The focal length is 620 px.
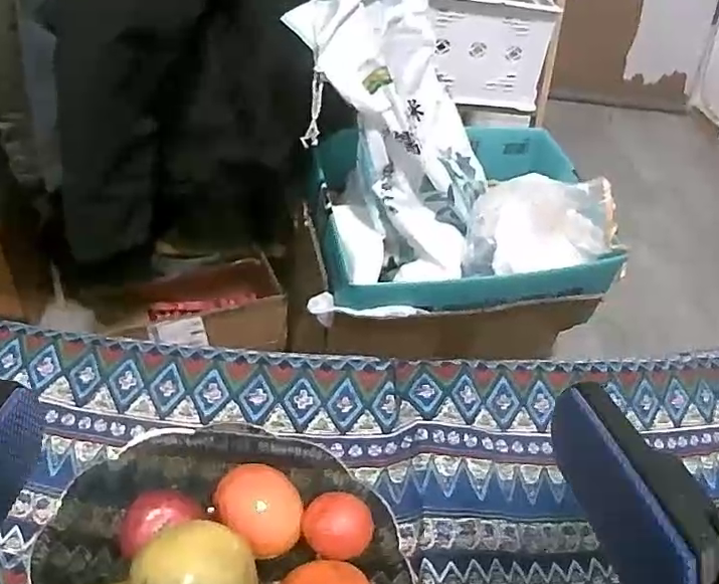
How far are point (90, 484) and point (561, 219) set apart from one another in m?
0.578

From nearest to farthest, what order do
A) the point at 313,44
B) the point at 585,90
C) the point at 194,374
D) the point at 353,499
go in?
the point at 353,499
the point at 194,374
the point at 313,44
the point at 585,90

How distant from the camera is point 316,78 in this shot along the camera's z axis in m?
0.573

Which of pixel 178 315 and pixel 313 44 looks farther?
pixel 178 315

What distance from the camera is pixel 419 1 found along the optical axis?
660mm

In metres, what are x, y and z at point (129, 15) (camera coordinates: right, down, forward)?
(-0.205, -0.246, 0.486)

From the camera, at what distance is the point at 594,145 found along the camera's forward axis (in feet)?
5.300

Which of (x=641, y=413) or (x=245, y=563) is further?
(x=641, y=413)

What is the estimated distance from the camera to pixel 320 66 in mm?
556

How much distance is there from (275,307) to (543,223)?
37.7 centimetres

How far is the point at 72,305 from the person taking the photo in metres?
0.966

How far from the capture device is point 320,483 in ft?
1.394

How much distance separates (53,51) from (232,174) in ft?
0.885

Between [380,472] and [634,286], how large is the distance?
37.32 inches

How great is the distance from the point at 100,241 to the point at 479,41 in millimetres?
560

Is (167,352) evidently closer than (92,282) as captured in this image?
Yes

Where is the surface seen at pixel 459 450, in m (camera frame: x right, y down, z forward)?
(0.078, 0.124, 0.464)

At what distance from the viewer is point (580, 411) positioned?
0.347 feet

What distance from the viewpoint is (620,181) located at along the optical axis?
4.918 feet

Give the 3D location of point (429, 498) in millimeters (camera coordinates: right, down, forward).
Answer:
(53, 150, 429)

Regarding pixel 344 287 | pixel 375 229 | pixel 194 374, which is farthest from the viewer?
pixel 375 229

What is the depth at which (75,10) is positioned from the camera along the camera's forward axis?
476 millimetres

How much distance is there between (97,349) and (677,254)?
1273mm
